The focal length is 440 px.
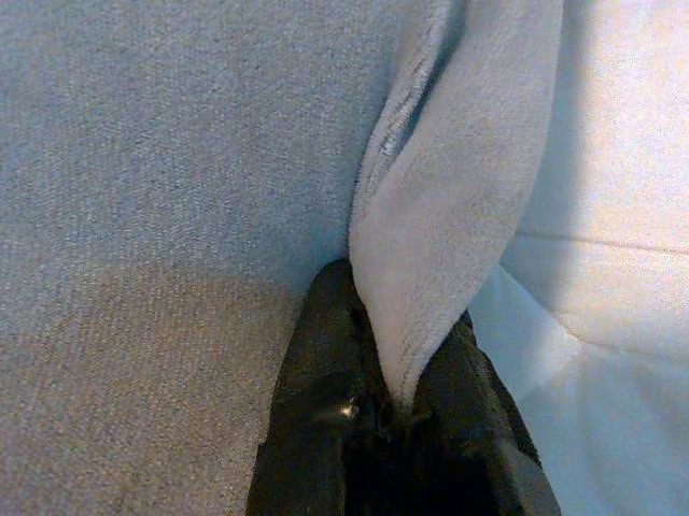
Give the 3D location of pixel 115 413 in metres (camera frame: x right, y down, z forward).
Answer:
(-0.037, 0.026, 0.071)

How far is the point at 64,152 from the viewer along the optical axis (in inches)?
2.70

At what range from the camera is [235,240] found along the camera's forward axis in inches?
3.08

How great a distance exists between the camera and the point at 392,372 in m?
0.062

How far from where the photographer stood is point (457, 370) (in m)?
0.061

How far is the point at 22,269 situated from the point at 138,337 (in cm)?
2.0

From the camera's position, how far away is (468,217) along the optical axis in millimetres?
67

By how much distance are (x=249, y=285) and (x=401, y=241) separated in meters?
0.029

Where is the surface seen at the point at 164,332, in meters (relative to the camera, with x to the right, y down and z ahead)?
(-0.031, 0.014, 0.075)

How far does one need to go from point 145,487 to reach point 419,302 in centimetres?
5.3

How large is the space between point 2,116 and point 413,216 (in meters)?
0.065

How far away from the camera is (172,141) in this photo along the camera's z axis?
0.072 m

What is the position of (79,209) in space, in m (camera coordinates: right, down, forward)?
(-0.043, -0.007, 0.070)

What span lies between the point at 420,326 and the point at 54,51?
0.230 ft

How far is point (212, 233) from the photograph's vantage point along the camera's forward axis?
7.6cm

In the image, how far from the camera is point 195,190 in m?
0.074

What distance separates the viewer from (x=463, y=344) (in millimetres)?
63

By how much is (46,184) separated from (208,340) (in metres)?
0.036
